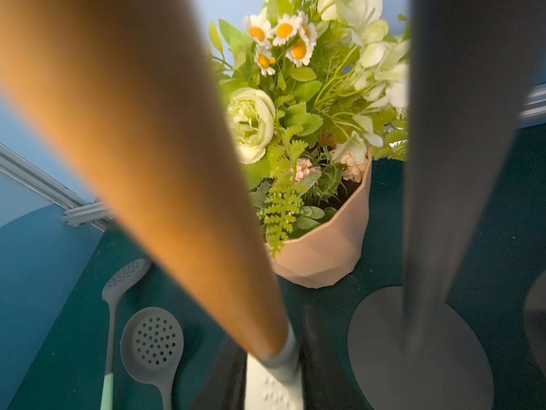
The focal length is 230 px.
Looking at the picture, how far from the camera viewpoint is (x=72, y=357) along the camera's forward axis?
1.521ft

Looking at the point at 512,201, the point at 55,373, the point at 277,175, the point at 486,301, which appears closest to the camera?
the point at 277,175

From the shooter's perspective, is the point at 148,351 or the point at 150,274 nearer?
the point at 148,351

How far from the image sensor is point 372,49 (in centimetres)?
15.2

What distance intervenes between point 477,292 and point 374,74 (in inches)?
11.46

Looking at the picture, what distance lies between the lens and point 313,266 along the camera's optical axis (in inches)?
11.24

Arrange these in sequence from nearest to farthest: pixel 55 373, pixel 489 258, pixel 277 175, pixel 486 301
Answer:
pixel 277 175 → pixel 486 301 → pixel 489 258 → pixel 55 373

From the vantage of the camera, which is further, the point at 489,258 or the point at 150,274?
the point at 150,274

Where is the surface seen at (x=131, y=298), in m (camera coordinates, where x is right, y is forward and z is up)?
(-0.298, 0.488, -0.181)

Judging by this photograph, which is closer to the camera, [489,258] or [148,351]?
[489,258]

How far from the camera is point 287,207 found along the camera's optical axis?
22.5 centimetres

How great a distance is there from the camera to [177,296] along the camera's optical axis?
17.71 inches

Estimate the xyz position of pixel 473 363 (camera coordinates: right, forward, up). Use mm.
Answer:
(213, 263, -157)

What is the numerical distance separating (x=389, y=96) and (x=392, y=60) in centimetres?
2.2

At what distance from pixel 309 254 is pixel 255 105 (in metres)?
0.155

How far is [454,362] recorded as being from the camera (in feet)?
0.877

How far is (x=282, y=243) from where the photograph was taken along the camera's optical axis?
22.5cm

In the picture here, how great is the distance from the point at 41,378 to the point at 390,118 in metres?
0.728

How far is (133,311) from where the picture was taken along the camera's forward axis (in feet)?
1.533

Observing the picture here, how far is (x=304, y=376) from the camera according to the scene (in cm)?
7.7

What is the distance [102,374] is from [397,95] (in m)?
0.582

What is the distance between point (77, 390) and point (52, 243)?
339 millimetres

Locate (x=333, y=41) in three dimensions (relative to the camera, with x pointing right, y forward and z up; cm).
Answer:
(4.5, 16.9, 11.4)
